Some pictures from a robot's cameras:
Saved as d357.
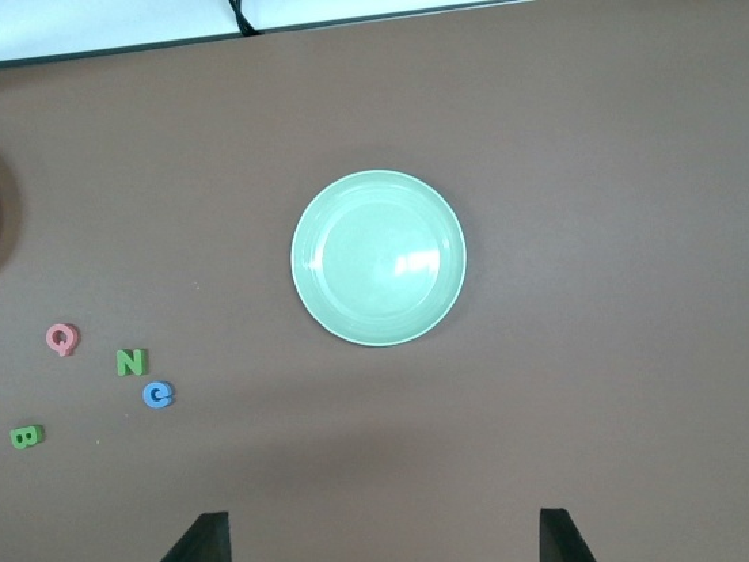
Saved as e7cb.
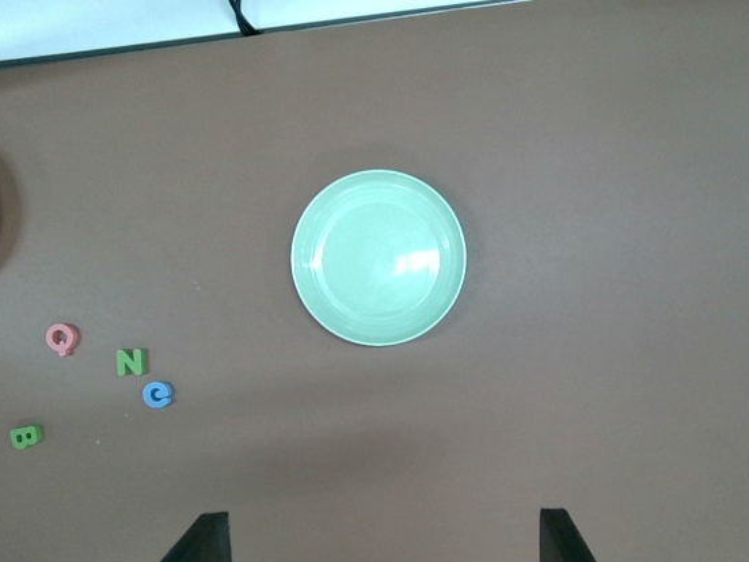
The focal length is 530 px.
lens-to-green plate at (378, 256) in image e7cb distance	611mm
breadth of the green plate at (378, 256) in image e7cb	199mm
